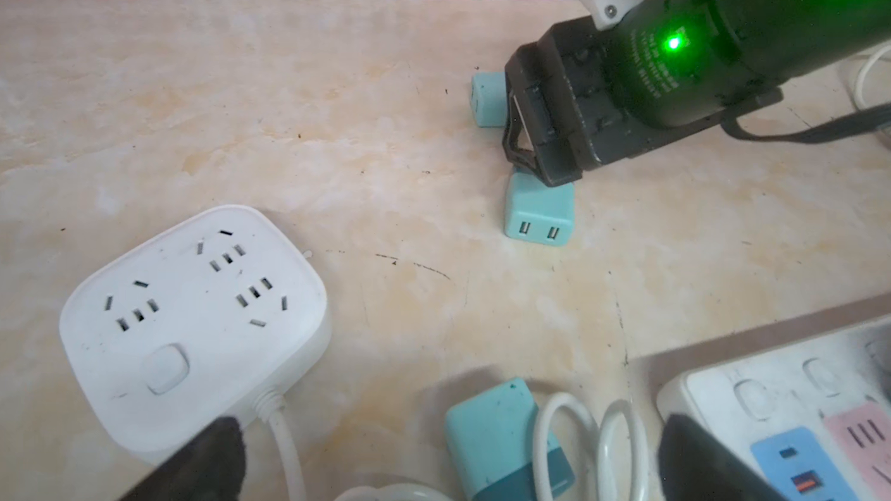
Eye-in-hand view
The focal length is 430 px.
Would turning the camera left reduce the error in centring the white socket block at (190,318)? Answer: yes
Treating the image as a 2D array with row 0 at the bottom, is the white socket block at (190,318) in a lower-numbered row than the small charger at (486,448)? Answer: no
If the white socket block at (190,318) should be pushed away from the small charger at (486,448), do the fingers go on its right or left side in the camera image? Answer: right
